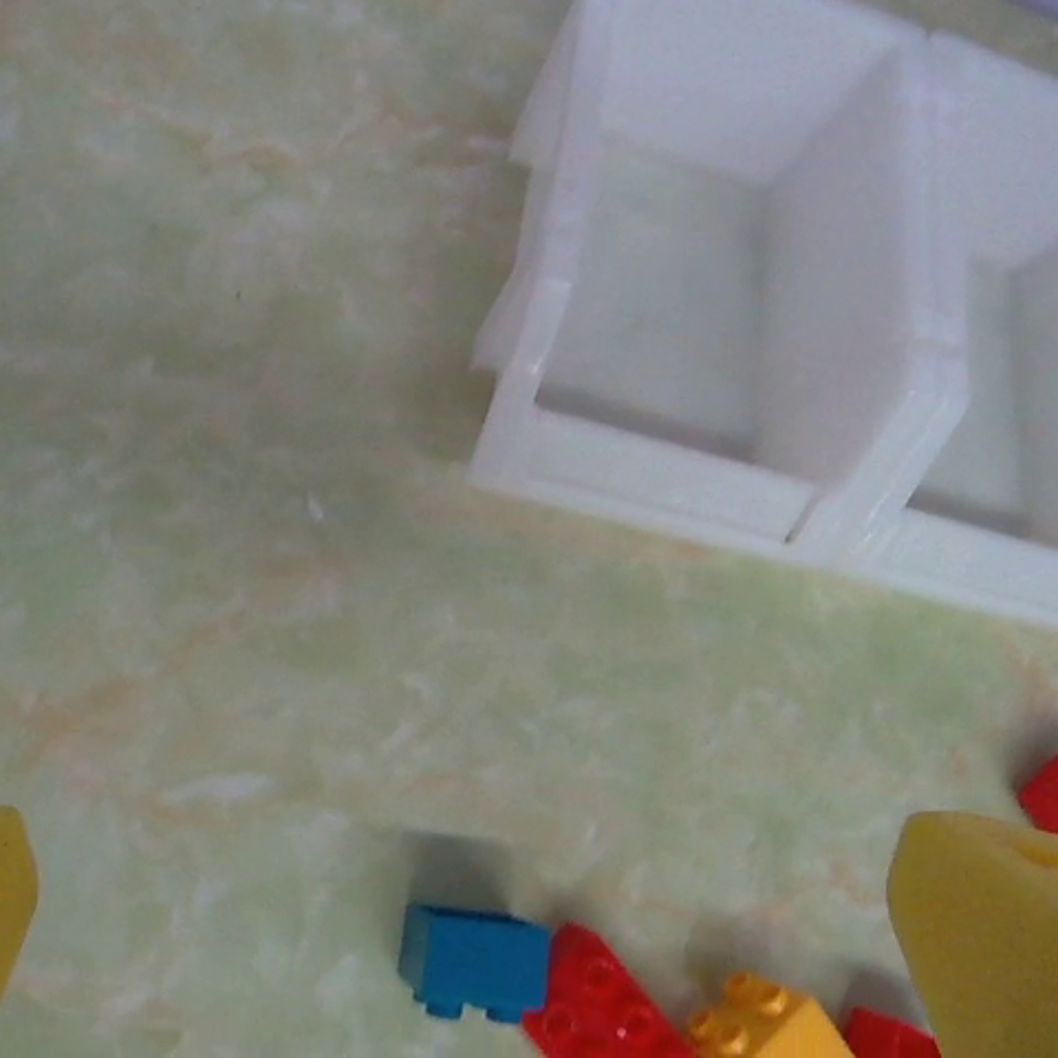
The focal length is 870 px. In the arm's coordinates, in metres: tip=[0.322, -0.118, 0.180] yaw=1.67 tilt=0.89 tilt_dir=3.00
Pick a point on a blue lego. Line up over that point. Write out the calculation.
Blue lego: at (472, 962)
Spot straight below the gripper: (302, 821)
Gap right in the image ≈ 0.042 m
Gap up in the image ≈ -0.033 m
Image right, in the arm's axes = (cos(yaw), sin(yaw)) = (cos(1.67), sin(1.67)) = (-0.099, 0.995)
Image up, in the arm's axes = (-sin(yaw), cos(yaw)) = (-0.995, -0.099)
Move = gap right × image right + gap up × image up = 0.042 × (-0.099, 0.995) + (-0.033) × (-0.995, -0.099) = (0.029, 0.045) m
New position = tip + move = (0.322, -0.118) + (0.029, 0.045) = (0.351, -0.073) m
Distance to move = √(0.029² + 0.045²) = 0.054 m
Lined up before the move (within 0.02 m)? 0.054 ≥ 0.02, so no
